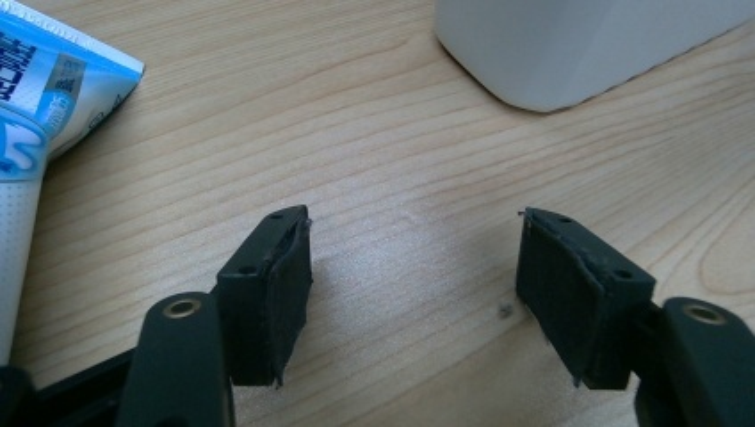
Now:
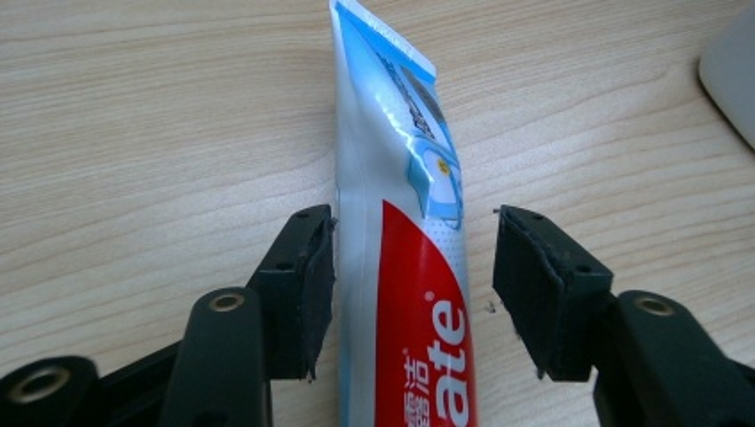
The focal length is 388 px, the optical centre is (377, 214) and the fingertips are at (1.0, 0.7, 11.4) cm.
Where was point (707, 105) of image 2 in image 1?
[451, 64]
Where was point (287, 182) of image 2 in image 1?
out of view
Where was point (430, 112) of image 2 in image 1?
[42, 82]
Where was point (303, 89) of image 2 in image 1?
out of view
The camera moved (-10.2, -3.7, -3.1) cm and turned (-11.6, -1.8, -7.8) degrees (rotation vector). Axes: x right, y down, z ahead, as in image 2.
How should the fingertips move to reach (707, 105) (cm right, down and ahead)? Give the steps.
In image 1: (451, 64)
Lens distortion: small
Without the rotation = (451, 64) rotated by (11.6, 1.8, 7.8) degrees = (500, -23)
Parallax in x = 500 - 707 = -207 px
Pixels from centre = 500 - 377 = 123 px
Depth = (focal length * move right - pixels from centre * move ahead) / parallax = (388 * (-10.2) - 123 * (-3.1)) / (-207) = (-3957.6 - (-381.3)) / (-207) = -3576.3 / (-207) = 17.3 cm
Right of the camera: about 14.9 cm
Down from the camera: about -4.9 cm
From the fingertips = (right, down, depth) - fingertips = (14.9, -4.9, 17.3) - (1.0, 0.7, 11.4) = (13.9, -5.6, 5.9) cm
Between the fingers? no
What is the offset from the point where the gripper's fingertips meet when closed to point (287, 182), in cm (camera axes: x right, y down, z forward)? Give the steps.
In image 1: out of view, so can't triangulate
Depth by eye: about 15.1 cm
Right of the camera = (x - centre x) * depth / focal length = (287 - 377) * 15.1 / 388 = -3.5 cm
Down from the camera = (y - centre y) * depth / focal length = (182 - 214) * 15.1 / 388 = -1.2 cm
From the fingertips = (right, down, depth) - fingertips = (-3.5, -1.2, 15.1) - (1.0, 0.7, 11.4) = (-4.5, -1.9, 3.7) cm
Between the fingers? no
